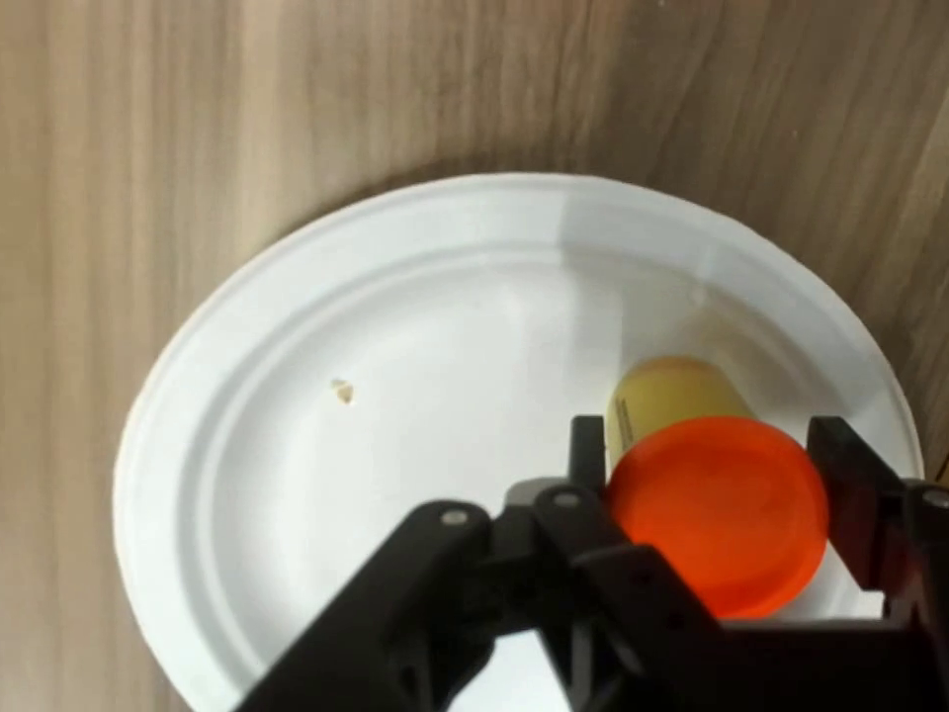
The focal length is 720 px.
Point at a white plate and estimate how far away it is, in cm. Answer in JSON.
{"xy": [396, 425], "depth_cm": 20.2}
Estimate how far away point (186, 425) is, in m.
0.18
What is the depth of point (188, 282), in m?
0.18
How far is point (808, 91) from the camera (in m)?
0.17
